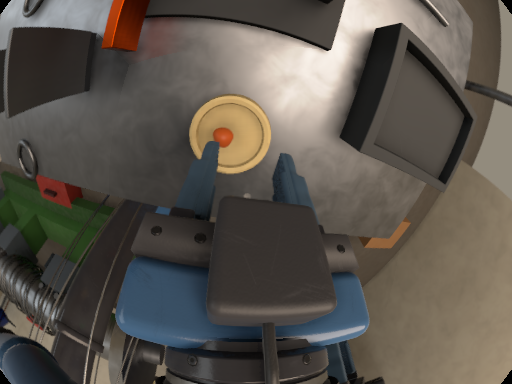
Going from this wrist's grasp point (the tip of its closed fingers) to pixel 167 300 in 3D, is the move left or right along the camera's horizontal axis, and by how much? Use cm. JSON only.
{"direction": "left", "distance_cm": 2.0}

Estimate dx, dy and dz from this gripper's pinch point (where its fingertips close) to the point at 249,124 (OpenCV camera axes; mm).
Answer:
(-2, -72, 105)

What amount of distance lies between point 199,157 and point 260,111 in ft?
0.373

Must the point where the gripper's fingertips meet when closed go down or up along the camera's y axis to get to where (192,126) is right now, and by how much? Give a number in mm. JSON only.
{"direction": "up", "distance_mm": 68}

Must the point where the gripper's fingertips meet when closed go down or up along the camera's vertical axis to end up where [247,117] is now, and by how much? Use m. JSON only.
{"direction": "up", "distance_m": 0.081}

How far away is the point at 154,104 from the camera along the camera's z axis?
246mm

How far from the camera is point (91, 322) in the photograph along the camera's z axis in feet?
0.972

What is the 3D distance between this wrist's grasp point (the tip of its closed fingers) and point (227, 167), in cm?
13.9

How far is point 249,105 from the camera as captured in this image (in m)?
0.237

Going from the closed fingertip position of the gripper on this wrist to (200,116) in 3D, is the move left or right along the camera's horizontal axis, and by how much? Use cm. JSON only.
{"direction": "left", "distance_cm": 7.1}

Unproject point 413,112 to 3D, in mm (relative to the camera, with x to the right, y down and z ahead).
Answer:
(278, -140, 227)

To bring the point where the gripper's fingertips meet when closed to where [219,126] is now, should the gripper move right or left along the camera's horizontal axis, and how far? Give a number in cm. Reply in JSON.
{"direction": "left", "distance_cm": 4.6}

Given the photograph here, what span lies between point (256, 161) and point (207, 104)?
0.112m

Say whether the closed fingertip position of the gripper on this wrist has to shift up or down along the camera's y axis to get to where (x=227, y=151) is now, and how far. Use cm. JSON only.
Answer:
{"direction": "up", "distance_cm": 3.6}

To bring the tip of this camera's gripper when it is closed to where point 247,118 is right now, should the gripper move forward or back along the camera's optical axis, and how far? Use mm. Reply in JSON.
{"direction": "forward", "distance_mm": 100}

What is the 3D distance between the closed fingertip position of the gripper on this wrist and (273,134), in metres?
0.153

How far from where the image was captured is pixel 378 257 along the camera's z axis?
192.6 centimetres

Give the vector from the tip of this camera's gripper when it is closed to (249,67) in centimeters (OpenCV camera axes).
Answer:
(-0.2, -15.4, 7.4)

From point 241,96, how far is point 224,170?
0.116m

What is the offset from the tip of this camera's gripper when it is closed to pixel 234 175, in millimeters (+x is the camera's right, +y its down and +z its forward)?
(-30, -3, 170)
